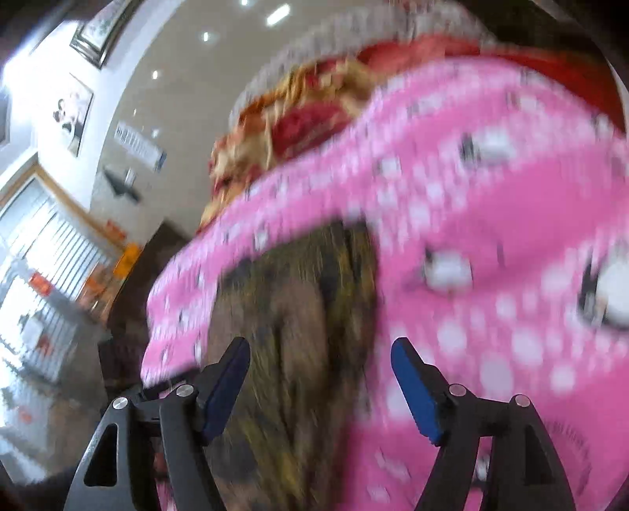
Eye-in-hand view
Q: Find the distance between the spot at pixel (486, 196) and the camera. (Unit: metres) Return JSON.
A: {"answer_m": 0.123}
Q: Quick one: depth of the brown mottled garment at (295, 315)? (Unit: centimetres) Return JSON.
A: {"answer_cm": 18.8}
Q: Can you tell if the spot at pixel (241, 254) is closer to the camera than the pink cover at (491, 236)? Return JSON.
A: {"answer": false}
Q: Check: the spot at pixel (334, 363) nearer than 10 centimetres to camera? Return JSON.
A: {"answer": false}
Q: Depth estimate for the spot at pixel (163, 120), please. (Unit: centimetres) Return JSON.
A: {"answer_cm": 99.4}
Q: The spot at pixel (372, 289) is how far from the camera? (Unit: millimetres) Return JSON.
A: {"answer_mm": 174}
